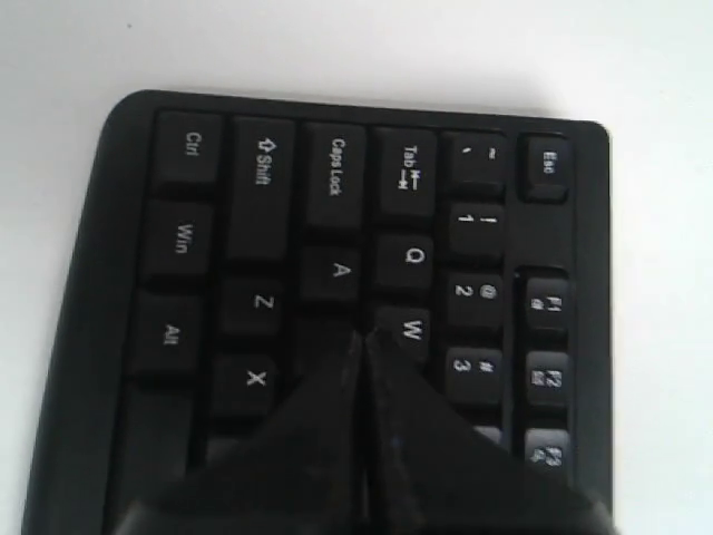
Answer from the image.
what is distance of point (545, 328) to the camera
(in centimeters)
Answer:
14.3 centimeters
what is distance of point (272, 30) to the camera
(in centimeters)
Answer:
17.0 centimeters
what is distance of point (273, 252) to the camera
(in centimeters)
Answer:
14.0 centimeters
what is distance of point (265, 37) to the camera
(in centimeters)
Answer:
17.0 centimeters
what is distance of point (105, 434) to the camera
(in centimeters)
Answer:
13.4 centimeters
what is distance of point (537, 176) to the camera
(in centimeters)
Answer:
15.0 centimeters
